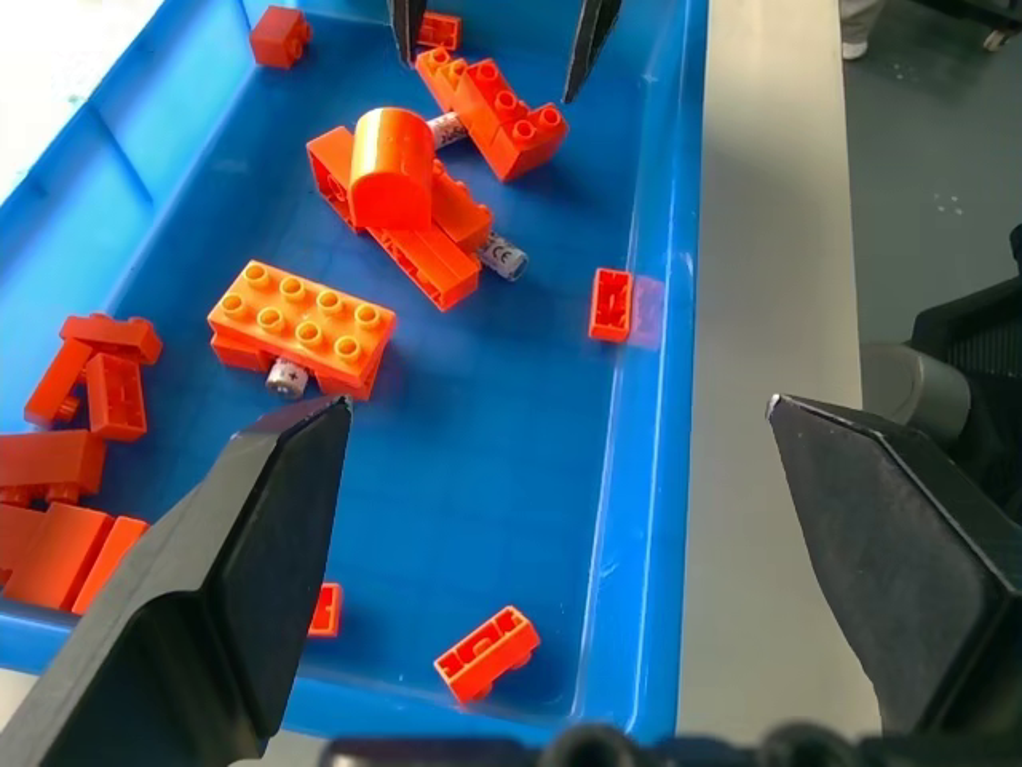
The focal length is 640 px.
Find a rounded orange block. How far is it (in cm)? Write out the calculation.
Position in the image: (392, 155)
Edges: (388, 229), (394, 109)
Span in the image = √((394 − 388)² + (229 − 109)²) = 120 px
Actual span ≈ 4.1 cm
Distance = focal length × actual span / span in the image = 640 × 4.1 / 120 = 21.9 cm
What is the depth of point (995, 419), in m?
0.402
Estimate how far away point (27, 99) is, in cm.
26.8
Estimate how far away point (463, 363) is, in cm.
24.0
